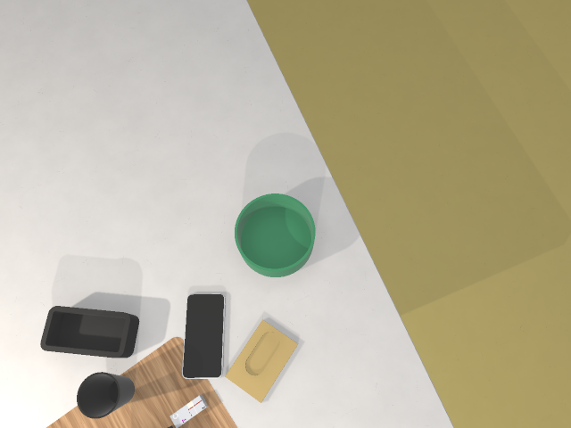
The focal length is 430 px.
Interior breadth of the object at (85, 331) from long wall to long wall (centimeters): 6.0 cm
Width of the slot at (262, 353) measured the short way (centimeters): 3.6 cm
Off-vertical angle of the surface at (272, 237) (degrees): 90 deg
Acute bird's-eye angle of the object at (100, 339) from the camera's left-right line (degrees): 5 deg
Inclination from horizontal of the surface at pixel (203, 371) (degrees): 0 deg
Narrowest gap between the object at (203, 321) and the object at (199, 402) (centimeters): 2.6 cm
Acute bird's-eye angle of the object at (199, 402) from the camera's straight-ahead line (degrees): 59 deg
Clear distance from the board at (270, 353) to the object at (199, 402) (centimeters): 5.1 cm
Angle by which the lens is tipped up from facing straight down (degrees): 19 deg
